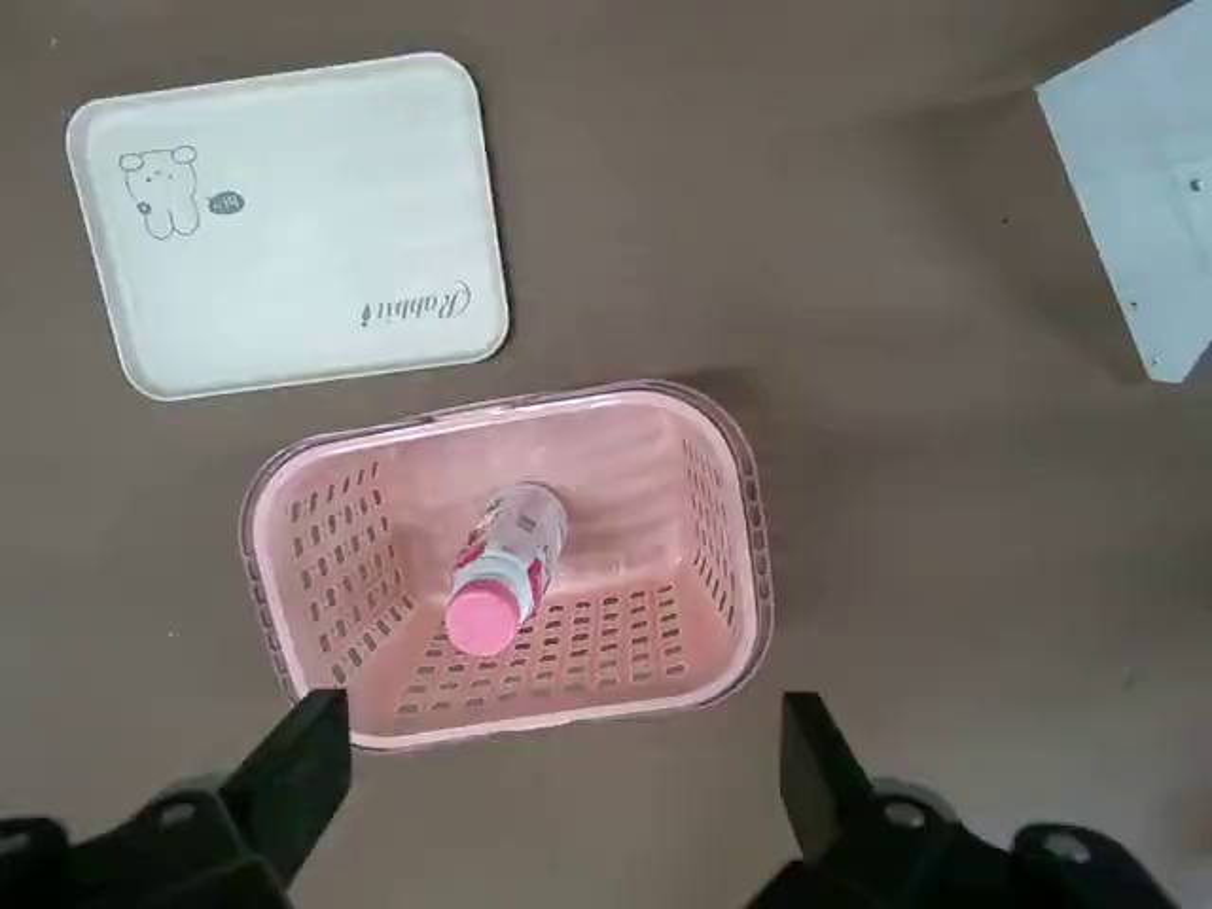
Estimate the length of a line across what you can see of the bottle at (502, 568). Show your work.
Real span ≈ 5.6 cm
Opposite edges: (462, 547), (544, 591)
Span in pixels = √((544 - 462)² + (591 - 547)²) = 93 px
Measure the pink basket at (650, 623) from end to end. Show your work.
Real span ≈ 29.7 cm
Opposite edges: (258, 602), (764, 529)
Span in pixels = √((764 - 258)² + (602 - 529)²) = 511 px
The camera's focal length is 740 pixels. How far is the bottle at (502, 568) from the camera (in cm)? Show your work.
Depth = focal length × real span / span in pixels = 740 × 5.6 / 93 = 44.6 cm
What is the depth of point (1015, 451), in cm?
57.7
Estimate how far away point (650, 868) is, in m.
0.658
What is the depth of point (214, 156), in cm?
54.1
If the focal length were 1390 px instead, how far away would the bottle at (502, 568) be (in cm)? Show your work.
Depth = focal length × real span / span in pixels = 1390 × 5.6 / 93 = 83.7 cm
